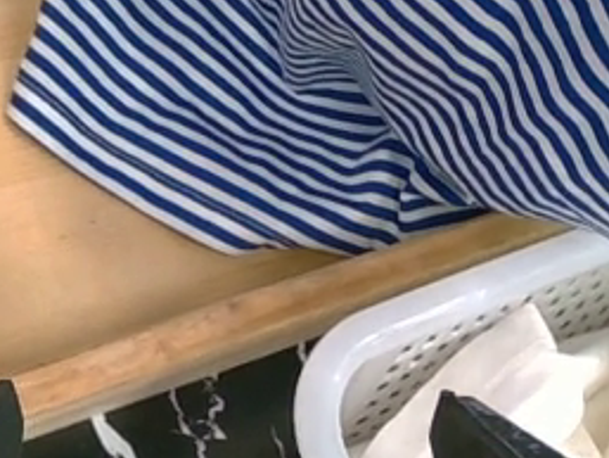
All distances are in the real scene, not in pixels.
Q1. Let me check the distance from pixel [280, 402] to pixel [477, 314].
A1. Around 10.4 centimetres.

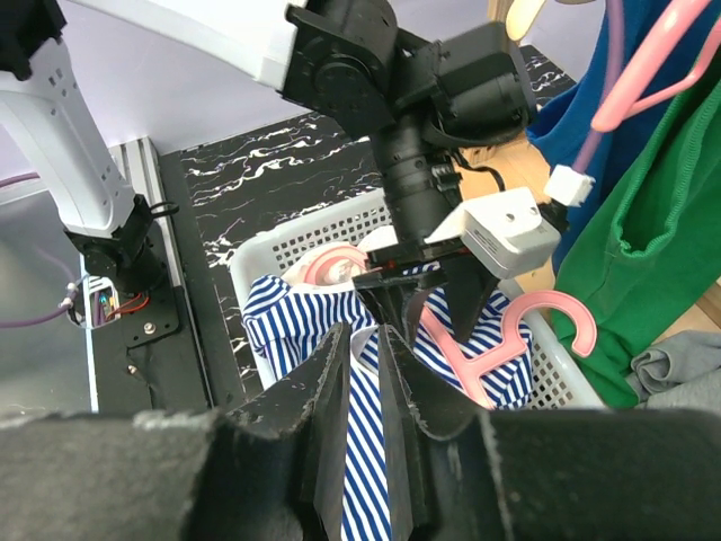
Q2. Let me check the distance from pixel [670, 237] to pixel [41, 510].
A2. Around 29.1 centimetres.

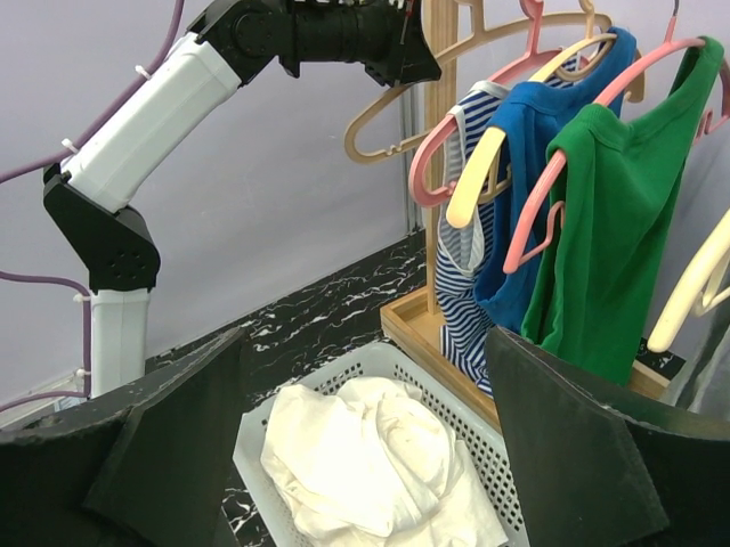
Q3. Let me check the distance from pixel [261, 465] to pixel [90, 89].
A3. Around 60.2 centimetres.

